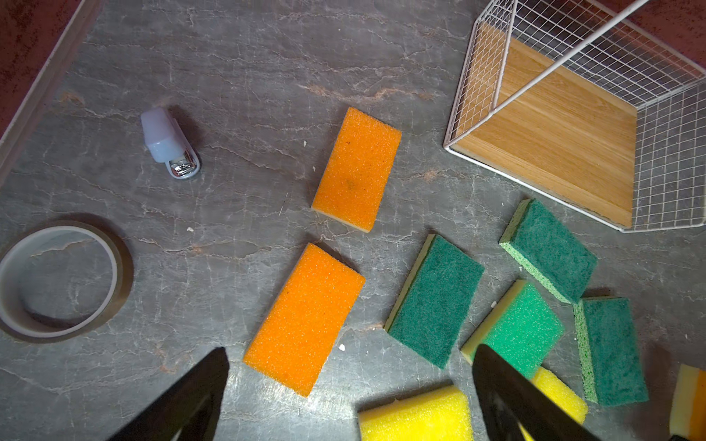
Query: Name the object, the orange sponge at pixel [295, 339] or the green sponge at pixel [430, 311], that is farther from the gripper's fingertips.
Result: green sponge
Query: State whether the orange sponge at pixel [295, 339] lies to the right or left of the yellow sponge at pixel [432, 415] as seen in the image.
Result: left
Query: Would 6cm of travel straight ahead put the fingertips short of the yellow sponge at pixel [432, 415]?
Result: yep
Query: Tell me whether the yellow sponge at pixel [432, 415] needs to go down or up in the image to reach the green sponge at pixel [430, 311].
Result: up
